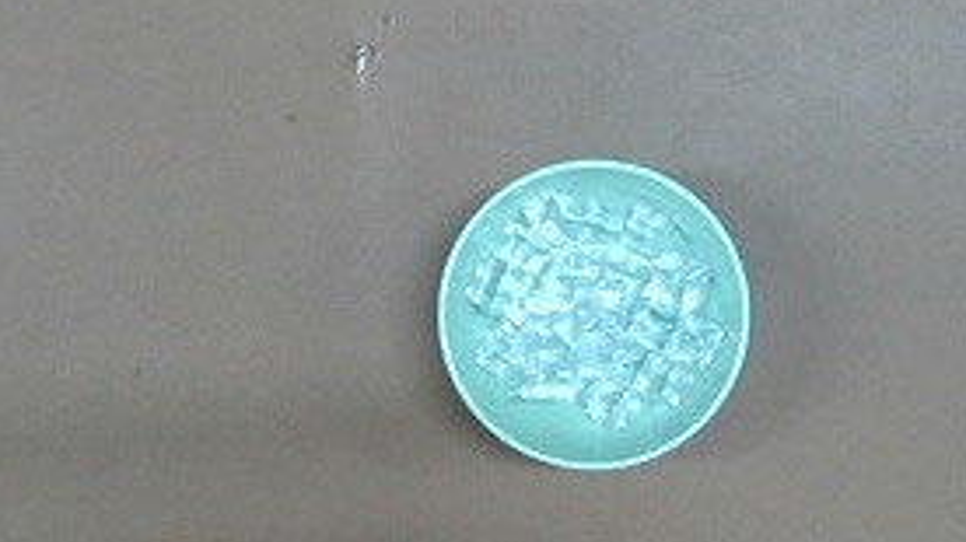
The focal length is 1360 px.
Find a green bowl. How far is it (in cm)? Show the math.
Pixel: (551, 431)
Edge pixels: (439, 316), (747, 316)
Size in the image = 747 - 439 = 308 px
True size: about 13.6 cm
Depth = focal length * true size / size in the image = 1360 * 13.6 / 308 = 60.1 cm
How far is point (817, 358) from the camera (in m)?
0.64
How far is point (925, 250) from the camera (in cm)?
63.1
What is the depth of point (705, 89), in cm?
62.9
